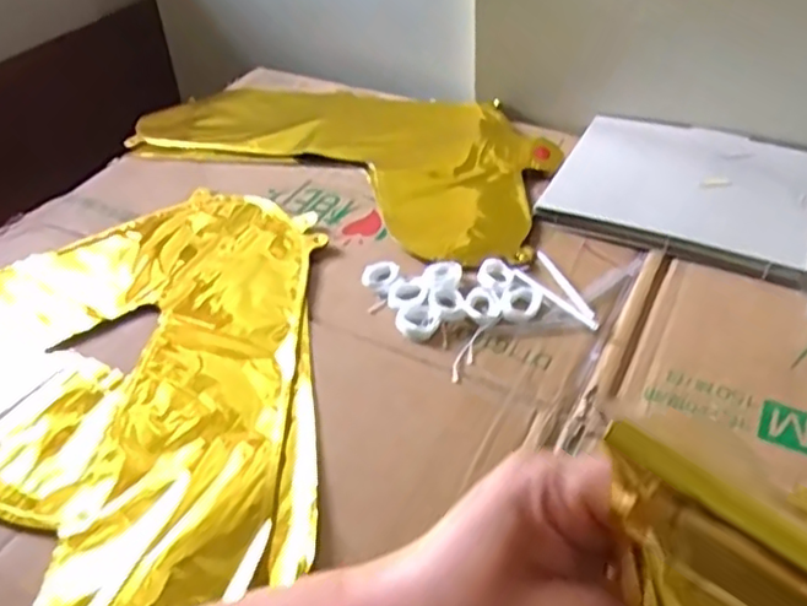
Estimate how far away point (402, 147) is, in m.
0.70
